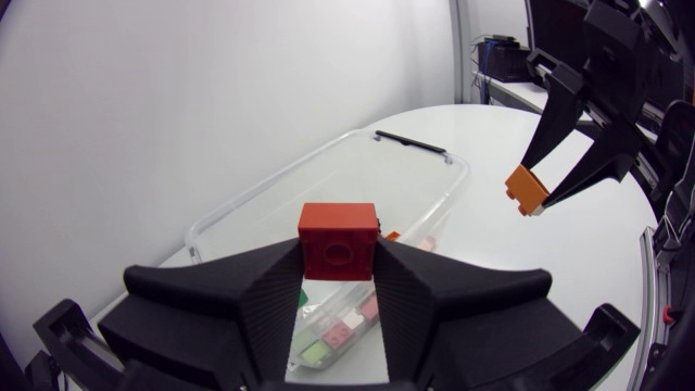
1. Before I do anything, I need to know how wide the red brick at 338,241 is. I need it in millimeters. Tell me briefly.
The true width of the red brick at 338,241 is 29 mm.
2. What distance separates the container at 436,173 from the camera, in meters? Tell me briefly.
The container at 436,173 sits 0.28 m from the camera.
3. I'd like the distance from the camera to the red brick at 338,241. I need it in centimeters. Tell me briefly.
Seen from the camera, the red brick at 338,241 lies at a depth of 9 cm.
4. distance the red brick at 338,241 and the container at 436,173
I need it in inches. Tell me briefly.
As the crow flies, the red brick at 338,241 to the container at 436,173 is 9 in.
